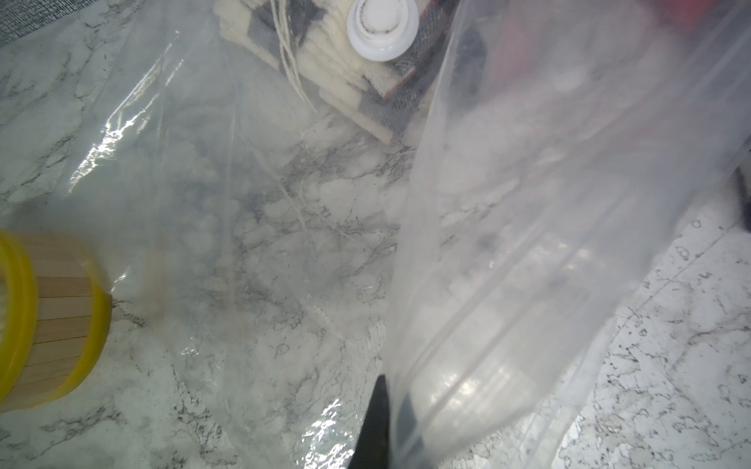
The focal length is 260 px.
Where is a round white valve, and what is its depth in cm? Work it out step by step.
Position in the image: (381, 22)
Opposite edges: (347, 30), (417, 30)
Apparent size = 417 - 347 = 70 px
True size ≈ 5.3 cm
Depth = focal length × true size / apparent size = 260 × 5.3 / 70 = 19.7 cm
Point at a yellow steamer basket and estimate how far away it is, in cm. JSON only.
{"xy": [71, 333], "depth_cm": 23.4}
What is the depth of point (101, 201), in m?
0.284
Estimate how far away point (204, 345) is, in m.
0.240
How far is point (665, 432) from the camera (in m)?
0.175
